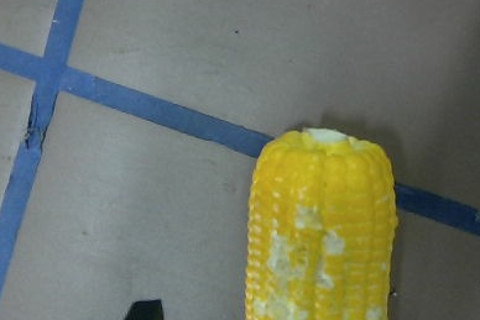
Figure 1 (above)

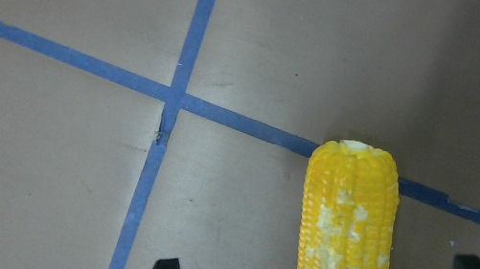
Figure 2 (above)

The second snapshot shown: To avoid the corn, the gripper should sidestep left.
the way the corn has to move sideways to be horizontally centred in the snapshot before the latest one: left.
